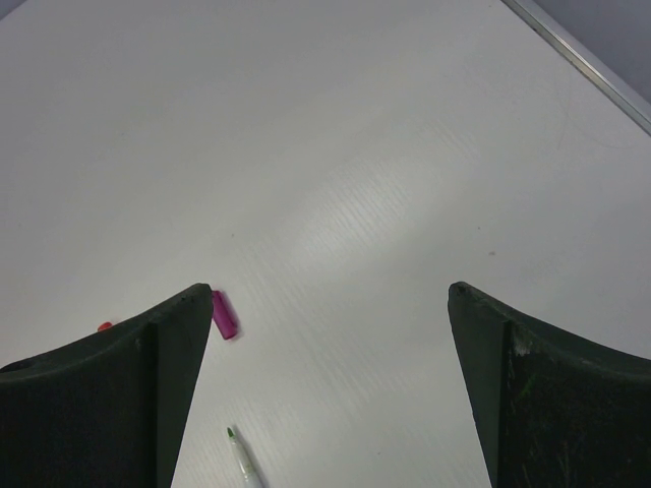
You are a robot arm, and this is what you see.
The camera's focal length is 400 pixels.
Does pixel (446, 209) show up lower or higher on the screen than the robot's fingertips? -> higher
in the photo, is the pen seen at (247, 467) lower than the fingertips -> yes
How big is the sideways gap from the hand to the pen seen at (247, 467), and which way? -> left by 5.8 cm
